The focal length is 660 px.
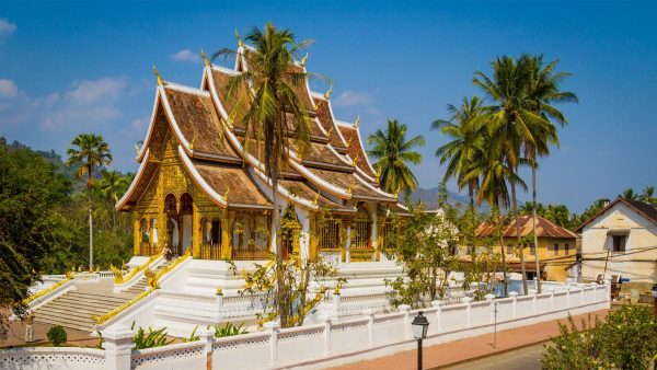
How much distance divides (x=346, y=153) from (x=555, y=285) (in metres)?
12.2

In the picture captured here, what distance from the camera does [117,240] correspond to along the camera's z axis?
4303cm

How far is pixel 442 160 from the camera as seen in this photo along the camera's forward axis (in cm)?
3644

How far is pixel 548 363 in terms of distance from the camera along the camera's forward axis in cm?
957

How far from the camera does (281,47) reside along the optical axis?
18.5 meters

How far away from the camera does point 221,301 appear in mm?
19469

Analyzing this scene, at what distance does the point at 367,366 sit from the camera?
1645 cm

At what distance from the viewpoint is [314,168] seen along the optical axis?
2762cm

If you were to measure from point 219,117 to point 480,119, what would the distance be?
1115cm

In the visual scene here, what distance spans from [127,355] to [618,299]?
29.6 meters

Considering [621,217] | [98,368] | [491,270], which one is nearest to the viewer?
[98,368]

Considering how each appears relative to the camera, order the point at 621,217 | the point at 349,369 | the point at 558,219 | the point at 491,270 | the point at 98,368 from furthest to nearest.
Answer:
the point at 558,219
the point at 621,217
the point at 491,270
the point at 349,369
the point at 98,368

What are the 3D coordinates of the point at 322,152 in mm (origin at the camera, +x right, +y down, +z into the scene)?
(-264, -1416, 28875)

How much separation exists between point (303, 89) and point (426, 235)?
12059 mm

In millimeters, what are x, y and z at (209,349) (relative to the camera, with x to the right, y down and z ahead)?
(-2408, 3340, 13352)

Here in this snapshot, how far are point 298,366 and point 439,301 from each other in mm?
6246

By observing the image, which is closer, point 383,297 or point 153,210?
point 383,297

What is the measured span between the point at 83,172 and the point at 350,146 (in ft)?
55.7

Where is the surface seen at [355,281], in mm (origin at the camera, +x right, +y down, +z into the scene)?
(1030, 3721, 25297)

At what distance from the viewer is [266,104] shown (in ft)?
58.9

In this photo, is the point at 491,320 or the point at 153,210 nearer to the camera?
the point at 491,320

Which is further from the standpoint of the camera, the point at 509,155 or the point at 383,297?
the point at 509,155

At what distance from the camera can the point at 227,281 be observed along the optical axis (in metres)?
22.6
